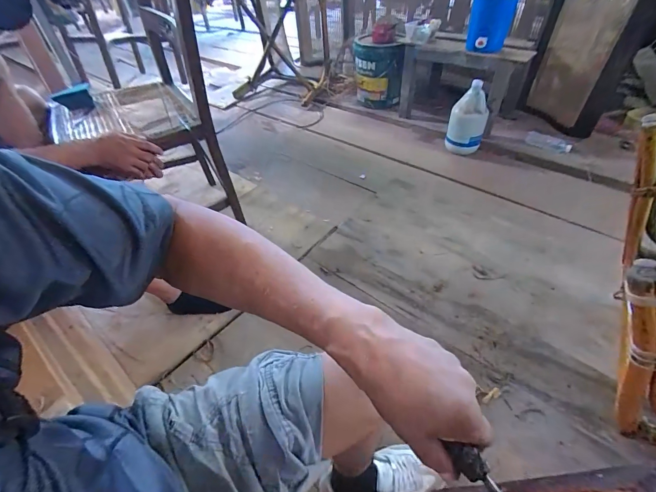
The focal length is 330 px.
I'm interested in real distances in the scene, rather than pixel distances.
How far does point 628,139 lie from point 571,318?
1.145m

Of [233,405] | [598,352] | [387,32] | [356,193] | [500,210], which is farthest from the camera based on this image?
[387,32]

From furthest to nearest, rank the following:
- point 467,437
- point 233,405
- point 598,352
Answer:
point 598,352 > point 233,405 > point 467,437

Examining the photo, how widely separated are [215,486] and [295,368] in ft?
0.458

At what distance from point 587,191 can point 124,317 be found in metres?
1.721

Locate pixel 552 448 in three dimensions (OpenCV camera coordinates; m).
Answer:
(0.496, 0.448, 0.727)

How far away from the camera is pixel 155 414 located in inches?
15.34

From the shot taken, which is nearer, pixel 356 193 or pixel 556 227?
pixel 556 227

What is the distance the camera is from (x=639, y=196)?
0.669 metres

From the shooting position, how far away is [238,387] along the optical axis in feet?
1.265

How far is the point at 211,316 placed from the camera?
99.5 cm

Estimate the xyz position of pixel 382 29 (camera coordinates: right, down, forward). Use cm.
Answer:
(28.5, -112.5, 170.7)

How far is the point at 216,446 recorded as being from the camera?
35.3cm

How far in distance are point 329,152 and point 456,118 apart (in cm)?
61.3

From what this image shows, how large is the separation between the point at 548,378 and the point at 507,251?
40.4 centimetres

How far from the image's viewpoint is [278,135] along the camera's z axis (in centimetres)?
185.2

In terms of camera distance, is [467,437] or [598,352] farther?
[598,352]

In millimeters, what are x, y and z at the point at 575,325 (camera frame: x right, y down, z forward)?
(691, 222, 918)

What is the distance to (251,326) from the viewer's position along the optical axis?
3.180 ft

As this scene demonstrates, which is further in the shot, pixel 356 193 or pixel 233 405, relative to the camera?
pixel 356 193

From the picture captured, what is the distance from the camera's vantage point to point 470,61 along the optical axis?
57.37 inches

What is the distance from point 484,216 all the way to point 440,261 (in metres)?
0.286

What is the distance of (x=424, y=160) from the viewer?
151.3 cm
